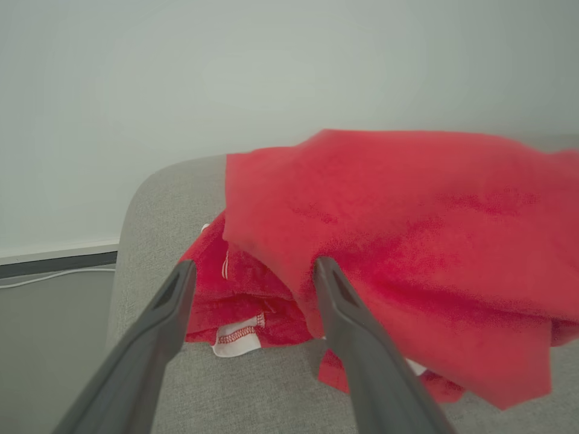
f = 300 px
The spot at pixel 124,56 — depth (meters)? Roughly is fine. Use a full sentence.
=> Along the camera's viewing axis, the spot at pixel 124,56 is 0.44 meters out.
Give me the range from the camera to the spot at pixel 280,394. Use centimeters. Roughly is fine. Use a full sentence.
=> The range from the camera to the spot at pixel 280,394 is 18 centimeters.
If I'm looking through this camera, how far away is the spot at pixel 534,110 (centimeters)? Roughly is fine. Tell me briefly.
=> The spot at pixel 534,110 sits 72 centimeters from the camera.
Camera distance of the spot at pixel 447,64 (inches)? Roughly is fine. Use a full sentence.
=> The camera is separated from the spot at pixel 447,64 by 23 inches.
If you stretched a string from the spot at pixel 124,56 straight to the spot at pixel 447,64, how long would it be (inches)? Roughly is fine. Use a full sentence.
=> The spot at pixel 124,56 and the spot at pixel 447,64 are 22 inches apart.
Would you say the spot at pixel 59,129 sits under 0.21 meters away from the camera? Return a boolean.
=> False
